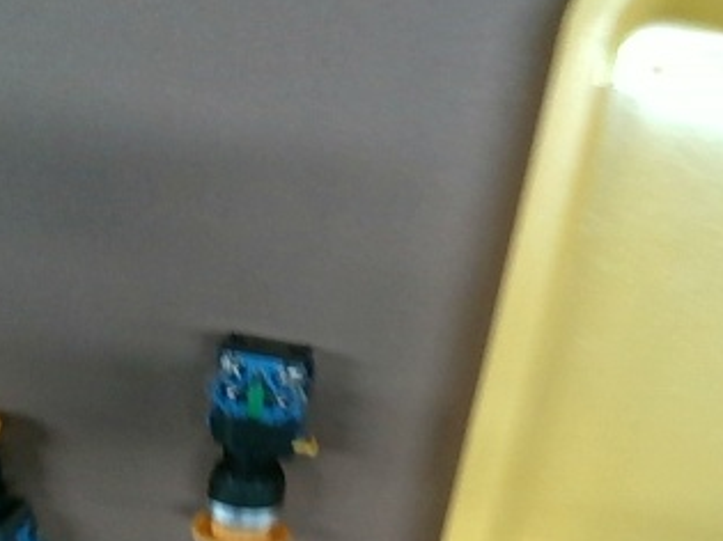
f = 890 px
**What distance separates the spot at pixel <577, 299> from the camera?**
32.8 cm

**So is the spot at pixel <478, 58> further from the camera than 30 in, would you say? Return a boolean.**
false

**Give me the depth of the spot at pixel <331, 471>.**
34.7 cm

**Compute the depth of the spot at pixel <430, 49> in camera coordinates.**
31.7 cm

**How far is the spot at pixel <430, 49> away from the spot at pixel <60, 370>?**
18.5 cm

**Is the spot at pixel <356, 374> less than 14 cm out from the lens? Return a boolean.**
false

